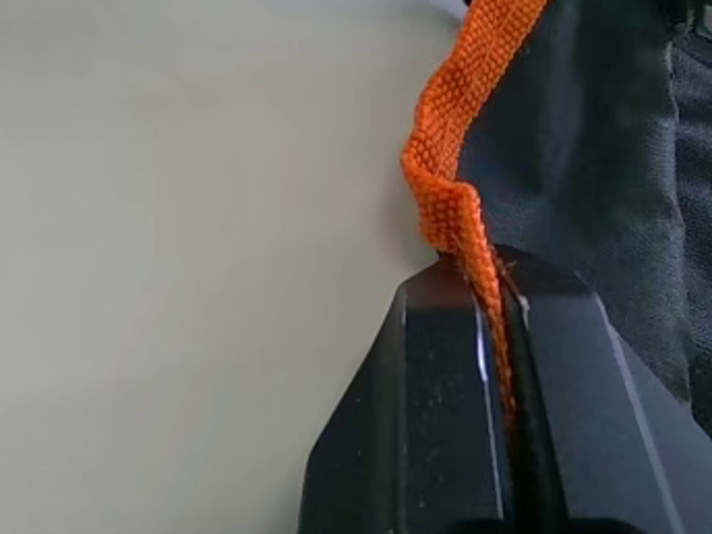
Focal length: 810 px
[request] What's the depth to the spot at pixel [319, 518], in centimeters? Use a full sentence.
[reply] From where the picture was taken, the spot at pixel [319, 518] is about 6.4 cm away.
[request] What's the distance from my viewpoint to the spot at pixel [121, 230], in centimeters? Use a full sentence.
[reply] The depth of the spot at pixel [121, 230] is 10.6 cm.
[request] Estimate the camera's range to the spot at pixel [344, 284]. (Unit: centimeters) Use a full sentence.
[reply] The spot at pixel [344, 284] lies at roughly 11.0 cm from the camera.
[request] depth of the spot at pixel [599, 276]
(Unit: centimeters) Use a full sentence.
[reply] The camera sees the spot at pixel [599, 276] at a depth of 11.5 cm.
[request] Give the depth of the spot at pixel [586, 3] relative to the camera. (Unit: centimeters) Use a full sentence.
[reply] The spot at pixel [586, 3] is at a depth of 13.6 cm.
